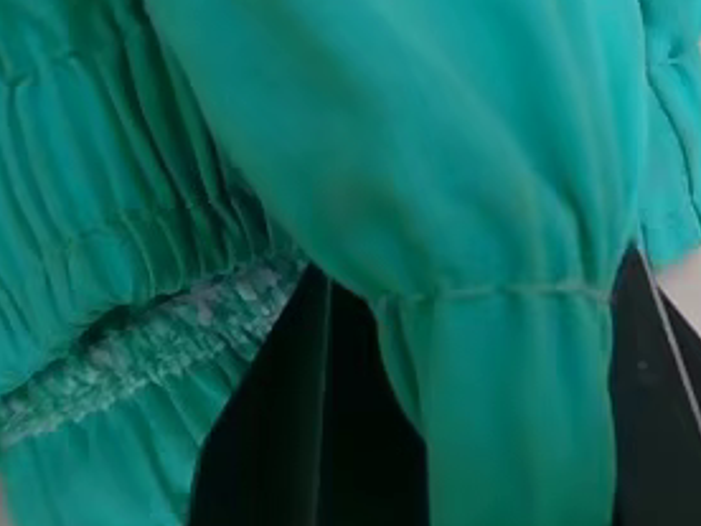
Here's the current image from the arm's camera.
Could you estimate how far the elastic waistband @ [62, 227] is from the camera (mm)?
It's about 98mm away.
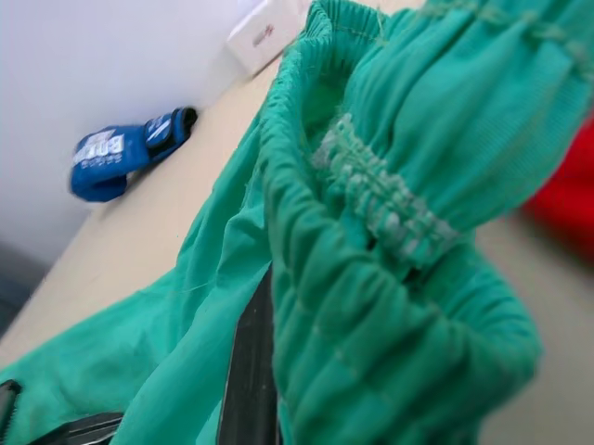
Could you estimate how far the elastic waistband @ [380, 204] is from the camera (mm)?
It's about 68mm away.
